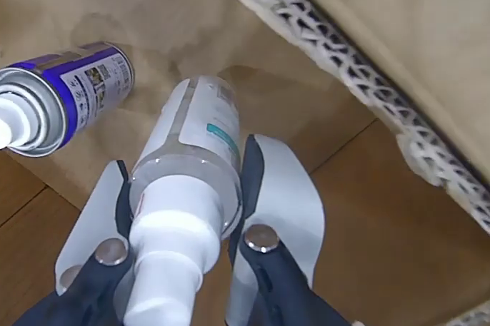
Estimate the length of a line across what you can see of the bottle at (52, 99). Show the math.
Real span: about 4.7 cm
Edge pixels: (41, 56), (64, 144)
Apparent span = sqrt((64 - 41)^2 + (144 - 56)^2) = 91 px
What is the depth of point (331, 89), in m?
0.225
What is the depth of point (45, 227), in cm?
26.8
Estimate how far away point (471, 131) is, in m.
0.070
